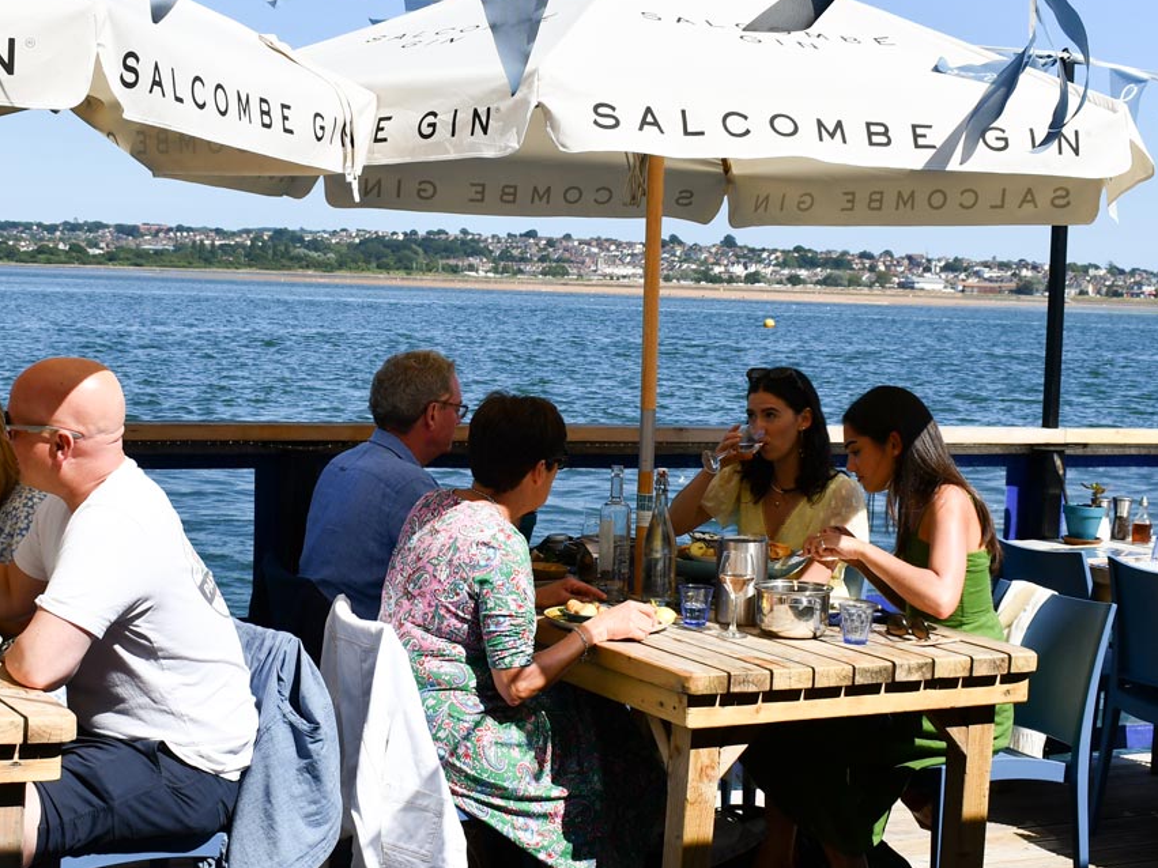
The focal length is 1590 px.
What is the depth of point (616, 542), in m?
3.811
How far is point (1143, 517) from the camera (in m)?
5.531
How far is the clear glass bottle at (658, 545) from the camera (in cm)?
366.4
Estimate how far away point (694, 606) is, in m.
3.406
